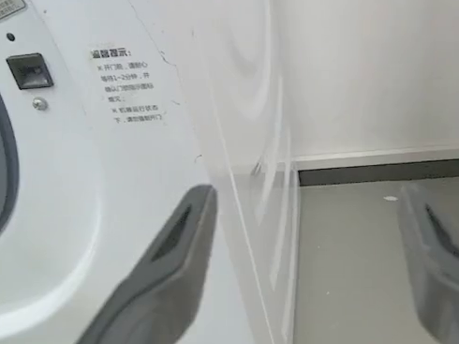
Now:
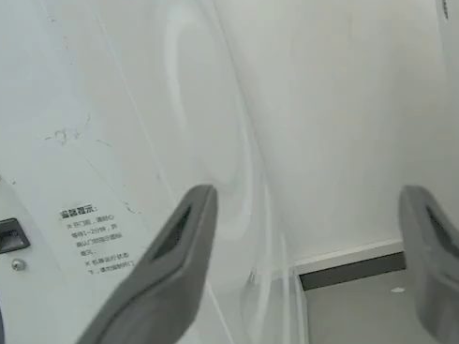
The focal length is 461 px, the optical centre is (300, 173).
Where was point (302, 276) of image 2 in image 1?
[300, 172]
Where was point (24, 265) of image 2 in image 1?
[46, 106]
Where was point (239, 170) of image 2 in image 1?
[260, 51]
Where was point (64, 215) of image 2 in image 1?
[95, 55]
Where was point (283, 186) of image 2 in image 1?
[296, 79]
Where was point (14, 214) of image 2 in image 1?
[39, 49]
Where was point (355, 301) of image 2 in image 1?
[348, 203]
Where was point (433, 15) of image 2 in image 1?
out of view
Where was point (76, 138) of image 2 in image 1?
out of view
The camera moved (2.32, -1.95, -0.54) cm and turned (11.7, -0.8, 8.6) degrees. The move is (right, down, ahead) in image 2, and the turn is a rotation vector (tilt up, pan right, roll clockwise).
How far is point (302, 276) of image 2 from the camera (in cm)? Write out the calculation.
Match in image 1: (300, 172)
Lens distortion: small
Corrected for the turn = (300, 172) rotated by (-11.7, 0.8, -8.6) degrees = (314, 267)
Disparity in x = 314 - 302 = 12 px
Pixels from centre = 314 - 300 = 14 px
Depth = (focal length * move right - pixels from centre * move ahead) / disparity = (461 * 2.32 - 14 * (-0.54)) / 12 = (1069.52 - (-7.56)) / 12 = 1077.08 / 12 = 89.8 cm
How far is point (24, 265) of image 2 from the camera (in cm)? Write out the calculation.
Match in image 1: (46, 106)
Lens distortion: small
Corrected for the turn = (46, 106) rotated by (-11.7, 0.8, -8.6) degrees = (54, 238)
Disparity in x = 54 - 24 = 30 px
Pixels from centre = 54 - 300 = -246 px
Depth = (focal length * move right - pixels from centre * move ahead) / disparity = (461 * 2.32 - (-246) * (-0.54)) / 30 = (1069.52 - 132.84) / 30 = 936.68 / 30 = 31.2 cm
